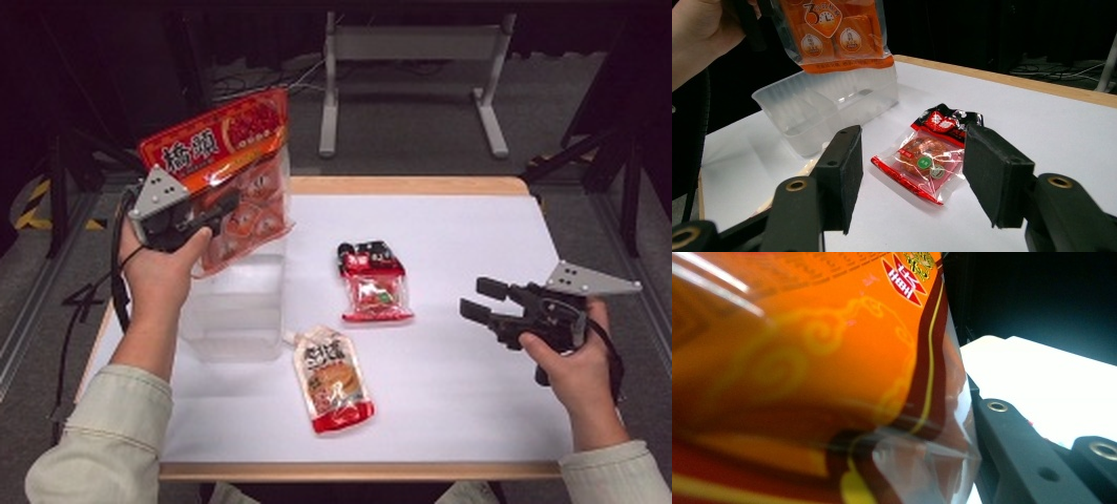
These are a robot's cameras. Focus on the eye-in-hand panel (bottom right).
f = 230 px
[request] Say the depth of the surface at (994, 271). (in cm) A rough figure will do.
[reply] The z-distance from the camera to the surface at (994, 271) is 125 cm.
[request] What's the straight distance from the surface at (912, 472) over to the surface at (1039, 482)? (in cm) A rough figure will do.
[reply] From the surface at (912, 472) to the surface at (1039, 482) it is 3 cm.
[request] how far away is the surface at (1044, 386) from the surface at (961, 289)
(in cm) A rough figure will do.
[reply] The segment joining the surface at (961, 289) and the surface at (1044, 386) has a length of 113 cm.
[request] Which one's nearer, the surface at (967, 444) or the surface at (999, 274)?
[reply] The surface at (967, 444) and the surface at (999, 274) differ in depth, and the closer of them is the surface at (967, 444).
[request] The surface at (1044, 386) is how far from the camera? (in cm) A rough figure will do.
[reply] From the viewpoint of this photo, the surface at (1044, 386) is 44 cm away.
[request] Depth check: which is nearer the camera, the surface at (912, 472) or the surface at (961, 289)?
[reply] Of the surface at (912, 472) and the surface at (961, 289), the shallower in depth is the surface at (912, 472).
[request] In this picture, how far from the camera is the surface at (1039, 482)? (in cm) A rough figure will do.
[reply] The surface at (1039, 482) is at a depth of 5 cm.
